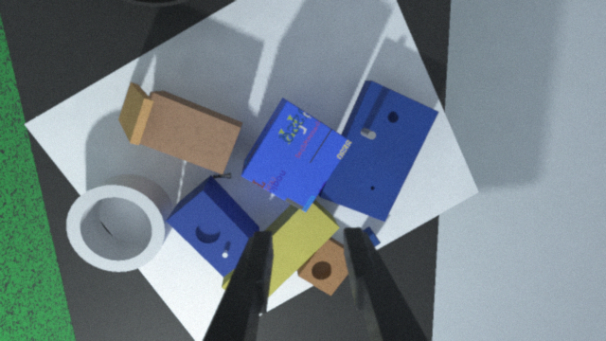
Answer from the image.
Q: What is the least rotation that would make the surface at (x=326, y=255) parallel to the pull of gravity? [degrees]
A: 90
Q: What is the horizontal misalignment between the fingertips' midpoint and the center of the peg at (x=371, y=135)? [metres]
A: 0.11
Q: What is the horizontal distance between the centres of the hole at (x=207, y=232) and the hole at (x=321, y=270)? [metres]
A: 0.16
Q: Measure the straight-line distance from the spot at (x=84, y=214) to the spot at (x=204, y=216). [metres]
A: 0.13
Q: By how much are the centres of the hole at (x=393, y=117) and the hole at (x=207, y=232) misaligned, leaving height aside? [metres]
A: 0.25
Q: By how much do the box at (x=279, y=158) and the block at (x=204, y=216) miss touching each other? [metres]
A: 0.04
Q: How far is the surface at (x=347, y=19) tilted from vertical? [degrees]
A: 90
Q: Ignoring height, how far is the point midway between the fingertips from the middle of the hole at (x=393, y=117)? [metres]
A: 0.14
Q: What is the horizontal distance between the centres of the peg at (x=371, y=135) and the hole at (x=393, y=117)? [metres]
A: 0.04
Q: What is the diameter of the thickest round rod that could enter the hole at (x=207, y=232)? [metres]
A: 0.03
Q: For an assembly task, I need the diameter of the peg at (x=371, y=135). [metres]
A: 0.01
